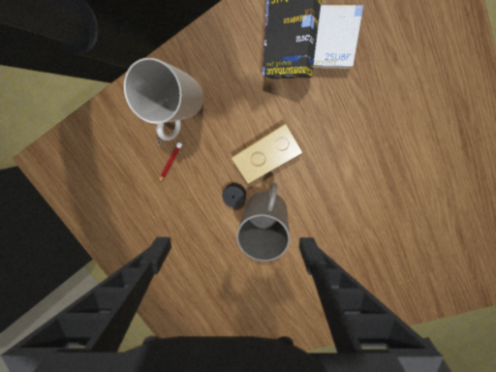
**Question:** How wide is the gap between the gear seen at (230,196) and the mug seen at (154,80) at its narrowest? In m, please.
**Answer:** approximately 0.132 m

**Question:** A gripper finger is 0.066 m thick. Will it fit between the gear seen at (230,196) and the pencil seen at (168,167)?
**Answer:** yes

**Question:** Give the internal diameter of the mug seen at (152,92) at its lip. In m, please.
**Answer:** approximately 0.080 m

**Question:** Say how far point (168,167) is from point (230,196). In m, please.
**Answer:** approximately 0.142 m

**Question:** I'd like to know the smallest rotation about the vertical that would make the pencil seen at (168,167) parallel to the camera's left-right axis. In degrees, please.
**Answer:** approximately 57 deg

